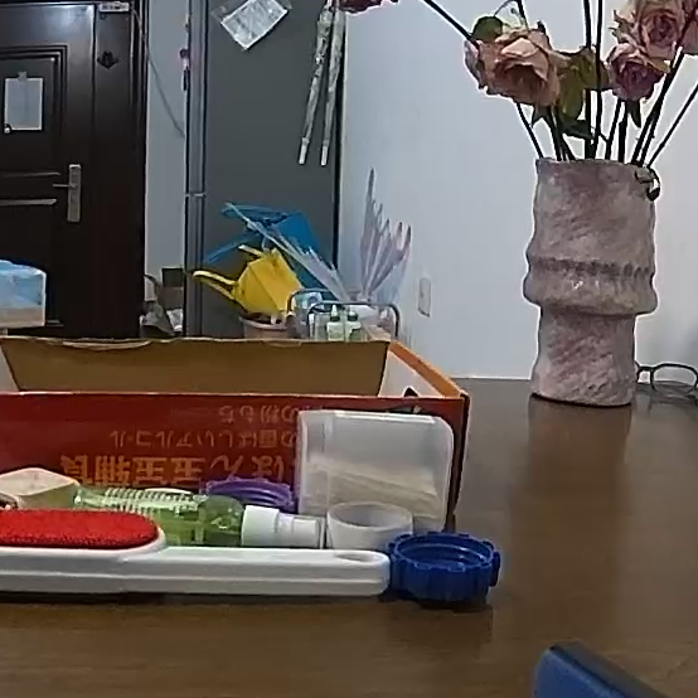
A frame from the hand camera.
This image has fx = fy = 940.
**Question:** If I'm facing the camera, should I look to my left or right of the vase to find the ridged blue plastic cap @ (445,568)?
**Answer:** right

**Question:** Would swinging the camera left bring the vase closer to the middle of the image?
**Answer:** no

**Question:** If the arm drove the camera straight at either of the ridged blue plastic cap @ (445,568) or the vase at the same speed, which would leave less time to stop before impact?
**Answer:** the ridged blue plastic cap

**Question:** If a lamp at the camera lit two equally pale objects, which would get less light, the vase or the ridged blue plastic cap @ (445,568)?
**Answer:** the vase

